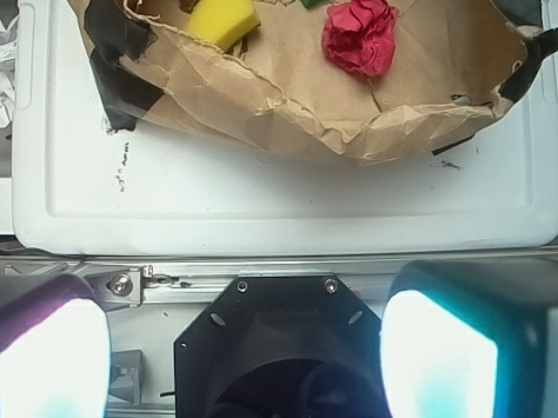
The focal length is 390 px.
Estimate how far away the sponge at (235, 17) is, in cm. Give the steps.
Real size ≈ 4.1 cm
Edge pixels: (200, 1), (255, 27)
Apparent size = √((255 − 200)² + (27 − 1)²) = 61 px
Depth = focal length × real size ÷ apparent size = 390 × 4.1 ÷ 61 = 26.2 cm
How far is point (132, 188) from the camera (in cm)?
28.7
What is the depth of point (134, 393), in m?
0.274
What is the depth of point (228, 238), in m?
0.282
